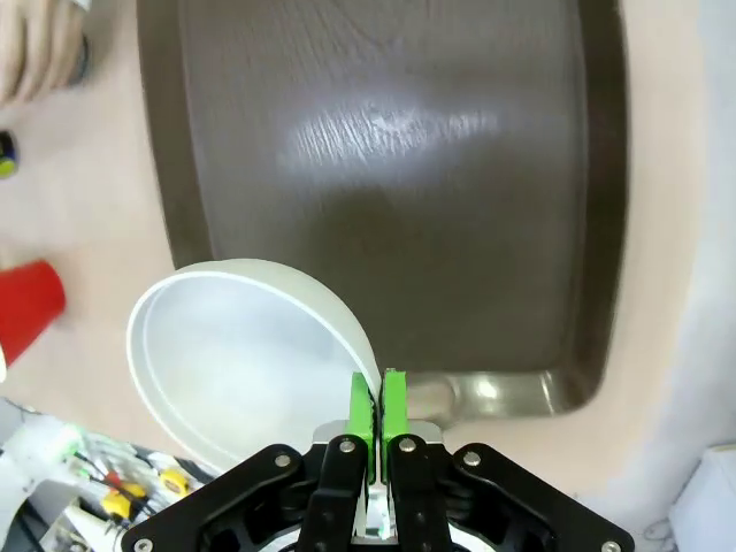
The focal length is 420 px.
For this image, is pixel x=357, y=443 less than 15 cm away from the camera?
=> Yes.
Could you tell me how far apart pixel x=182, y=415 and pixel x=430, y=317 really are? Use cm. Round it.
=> 17 cm.
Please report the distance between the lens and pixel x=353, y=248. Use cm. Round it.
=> 27 cm.
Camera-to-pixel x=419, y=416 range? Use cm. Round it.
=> 28 cm.
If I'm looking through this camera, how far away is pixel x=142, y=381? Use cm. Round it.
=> 16 cm.
